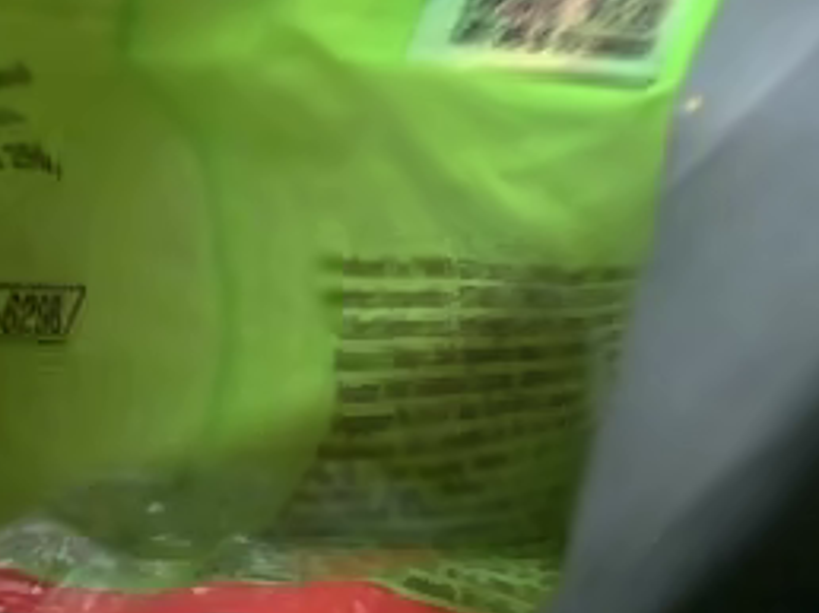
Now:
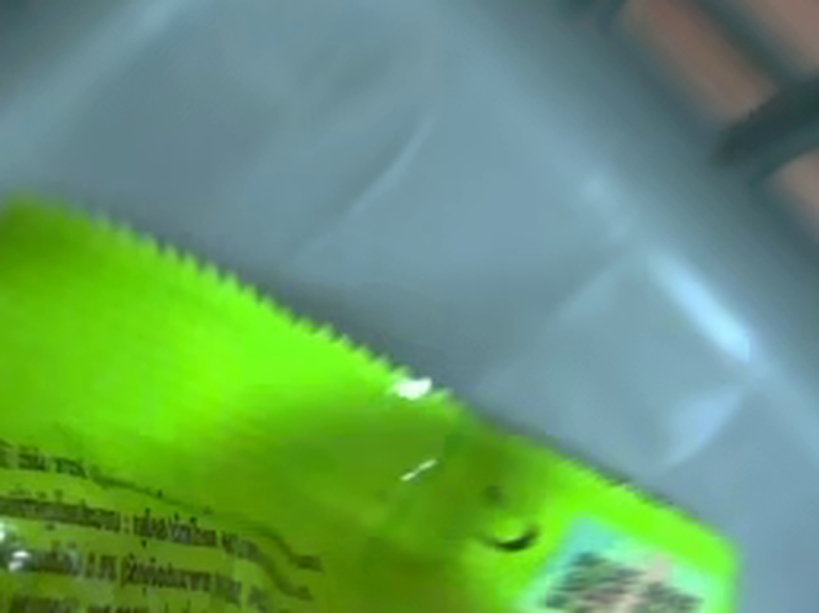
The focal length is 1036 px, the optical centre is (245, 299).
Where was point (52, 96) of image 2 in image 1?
out of view
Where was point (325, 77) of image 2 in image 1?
out of view
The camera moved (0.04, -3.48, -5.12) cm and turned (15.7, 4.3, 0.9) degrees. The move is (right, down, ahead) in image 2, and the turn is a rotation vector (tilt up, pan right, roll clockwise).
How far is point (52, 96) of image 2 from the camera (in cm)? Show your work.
In image 1: out of view, so can't triangulate
Depth: about 18.0 cm
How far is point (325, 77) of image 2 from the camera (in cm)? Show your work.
In image 1: out of view, so can't triangulate
Depth: about 18.2 cm
